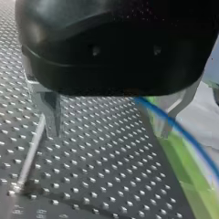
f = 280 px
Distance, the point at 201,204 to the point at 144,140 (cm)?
11.4
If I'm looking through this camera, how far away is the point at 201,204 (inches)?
13.3
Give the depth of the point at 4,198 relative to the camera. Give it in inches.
8.9
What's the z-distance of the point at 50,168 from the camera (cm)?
27.8
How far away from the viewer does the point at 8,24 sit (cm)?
58.1
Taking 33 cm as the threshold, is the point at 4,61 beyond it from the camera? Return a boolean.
true
